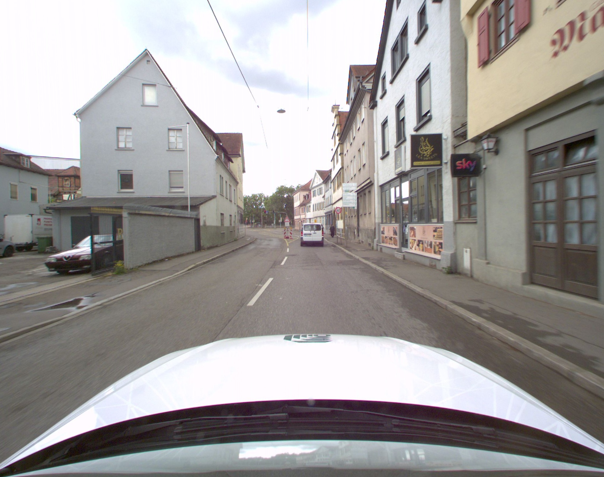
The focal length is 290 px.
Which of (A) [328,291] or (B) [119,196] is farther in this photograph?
(B) [119,196]

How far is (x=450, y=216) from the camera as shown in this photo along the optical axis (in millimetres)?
8370

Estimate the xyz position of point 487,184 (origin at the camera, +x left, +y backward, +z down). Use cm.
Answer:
(-441, -675, -129)

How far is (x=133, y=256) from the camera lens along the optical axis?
1095 centimetres

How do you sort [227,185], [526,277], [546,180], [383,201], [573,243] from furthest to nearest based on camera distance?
[227,185] → [383,201] → [526,277] → [546,180] → [573,243]

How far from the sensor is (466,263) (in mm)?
7767

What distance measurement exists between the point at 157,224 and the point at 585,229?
45.4 feet

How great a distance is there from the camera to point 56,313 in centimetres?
574

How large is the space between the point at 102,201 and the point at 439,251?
21.7 m

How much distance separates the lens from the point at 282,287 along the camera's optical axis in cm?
738

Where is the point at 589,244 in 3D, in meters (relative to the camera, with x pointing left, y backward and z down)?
(-4.51, -4.49, 0.09)

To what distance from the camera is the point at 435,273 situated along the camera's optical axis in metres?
8.46

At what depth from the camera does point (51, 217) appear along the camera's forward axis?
59.4ft

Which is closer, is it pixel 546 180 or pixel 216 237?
pixel 546 180

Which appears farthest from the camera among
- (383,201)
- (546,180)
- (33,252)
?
(33,252)

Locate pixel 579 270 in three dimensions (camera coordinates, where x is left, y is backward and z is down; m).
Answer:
(-4.53, -4.68, 0.52)

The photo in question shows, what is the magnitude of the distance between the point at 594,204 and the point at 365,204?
16.6m

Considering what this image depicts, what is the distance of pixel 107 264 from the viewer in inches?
418

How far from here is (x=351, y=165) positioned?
80.4 ft

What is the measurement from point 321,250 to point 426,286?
12853mm

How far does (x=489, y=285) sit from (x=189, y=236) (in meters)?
15.0

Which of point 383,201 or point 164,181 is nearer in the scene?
point 383,201

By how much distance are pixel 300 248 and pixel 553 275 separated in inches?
660
